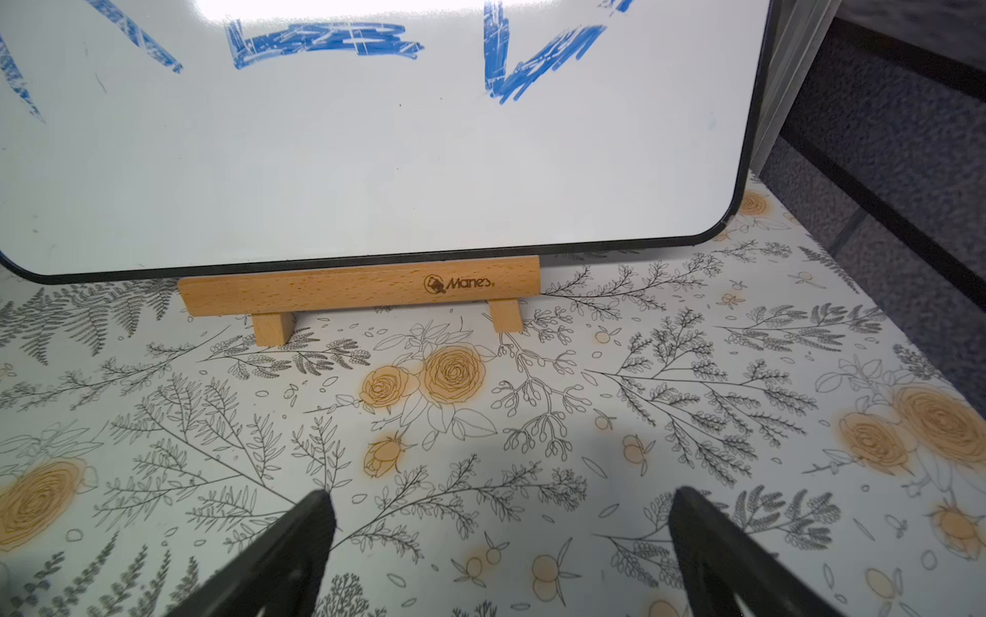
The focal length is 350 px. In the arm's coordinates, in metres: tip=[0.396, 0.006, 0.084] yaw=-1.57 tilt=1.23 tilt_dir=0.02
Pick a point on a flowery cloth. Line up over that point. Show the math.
Flowery cloth: pixel (714, 367)
Where the gripper would land: (508, 563)
Gap right in the image ≈ 0.121 m
Gap up in the image ≈ 0.089 m
Image right, in the arm's axes = (cos(yaw), sin(yaw)) = (cos(-1.57), sin(-1.57)) = (0.001, -1.000)
Image up, in the arm's axes = (-sin(yaw), cos(yaw)) = (1.000, 0.001)
Move = gap right × image right + gap up × image up = 0.121 × (0.001, -1.000) + 0.089 × (1.000, 0.001) = (0.089, -0.121) m
Goal = tip + move = (0.396, 0.006) + (0.089, -0.121) = (0.485, -0.115) m
Distance to move = √(0.089² + (-0.121)²) = 0.150 m
Already lined up (within 0.02 m)? 0.150 ≥ 0.02, so no
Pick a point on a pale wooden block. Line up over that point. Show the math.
Pale wooden block: pixel (272, 324)
Where the gripper would land: (508, 563)
Gap right in the image ≈ -0.147 m
Gap up in the image ≈ 0.115 m
Image right, in the arm's axes = (cos(yaw), sin(yaw)) = (cos(-1.57), sin(-1.57)) = (0.001, -1.000)
Image up, in the arm's axes = (-sin(yaw), cos(yaw)) = (1.000, 0.001)
Move = gap right × image right + gap up × image up = -0.147 × (0.001, -1.000) + 0.115 × (1.000, 0.001) = (0.115, 0.147) m
Goal = tip + move = (0.396, 0.006) + (0.115, 0.147) = (0.511, 0.153) m
Distance to move = √(0.115² + 0.147²) = 0.187 m
Already lined up (within 0.02 m)? 0.187 ≥ 0.02, so no
